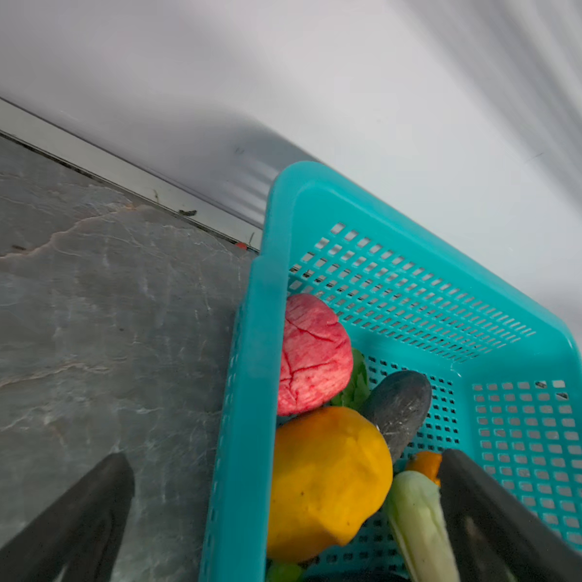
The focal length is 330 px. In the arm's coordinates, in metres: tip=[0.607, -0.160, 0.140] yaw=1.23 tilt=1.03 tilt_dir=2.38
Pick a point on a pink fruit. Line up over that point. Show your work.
Pink fruit: at (315, 346)
Spot straight below the gripper: (250, 473)
Offset right in the image ~ 0.058 m
Offset up in the image ~ 0.054 m
Image right, in the arm's axes = (cos(yaw), sin(yaw)) = (cos(1.23), sin(1.23)) = (0.334, 0.942)
Image up, in the arm's axes = (-sin(yaw), cos(yaw)) = (-0.942, 0.334)
Move = offset right * image right + offset up * image up = 0.058 * (0.334, 0.942) + 0.054 * (-0.942, 0.334) = (-0.031, 0.073) m
Goal = tip + move = (0.607, -0.160) + (-0.031, 0.073) = (0.576, -0.087) m
Length of the move = sqrt((-0.031)**2 + 0.073**2) = 0.079 m
Lined up to begin with (within 0.02 m)? 0.079 >= 0.02, so no
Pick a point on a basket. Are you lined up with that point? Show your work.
Basket: at (428, 314)
Spot straight below the gripper: (250, 473)
Offset right in the image ~ 0.187 m
Offset up in the image ~ 0.099 m
Image right, in the arm's axes = (cos(yaw), sin(yaw)) = (cos(1.23), sin(1.23)) = (0.334, 0.942)
Image up, in the arm's axes = (-sin(yaw), cos(yaw)) = (-0.942, 0.334)
Move = offset right * image right + offset up * image up = 0.187 * (0.334, 0.942) + 0.099 * (-0.942, 0.334) = (-0.031, 0.209) m
Goal = tip + move = (0.607, -0.160) + (-0.031, 0.209) = (0.576, 0.049) m
Length of the move = sqrt((-0.031)**2 + 0.209**2) = 0.211 m
Lined up (within 0.02 m)? 0.211 >= 0.02, so no
